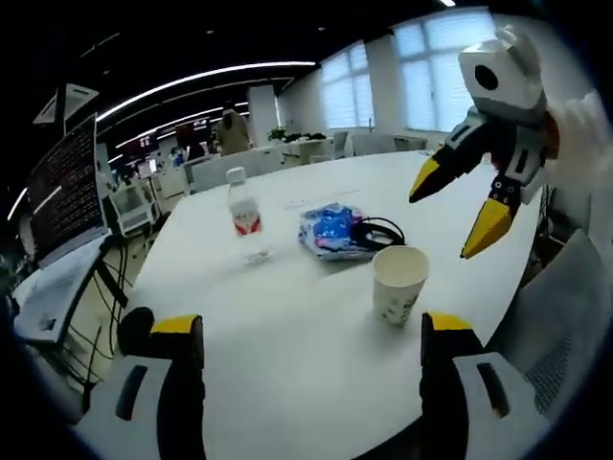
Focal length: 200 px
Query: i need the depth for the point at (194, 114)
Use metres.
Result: 4.40
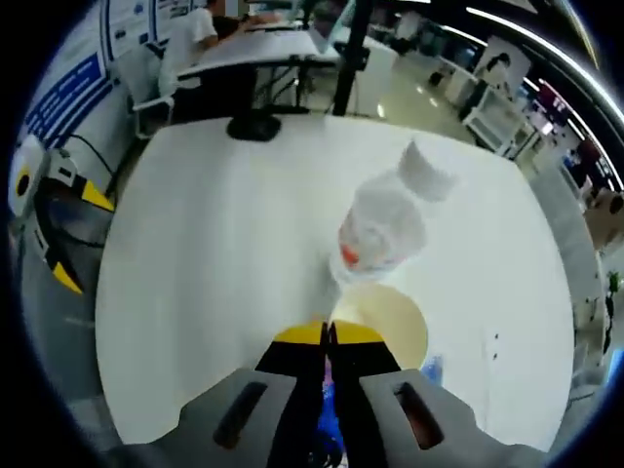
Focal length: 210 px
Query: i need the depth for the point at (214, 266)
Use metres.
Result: 0.21
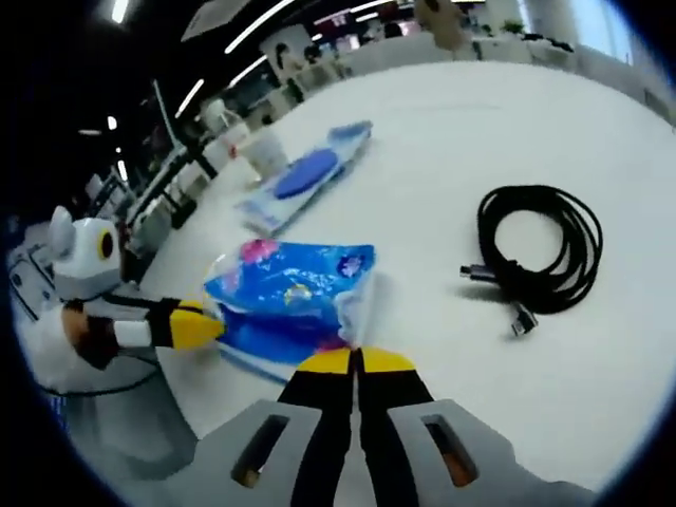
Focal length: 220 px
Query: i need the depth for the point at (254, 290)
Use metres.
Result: 0.16
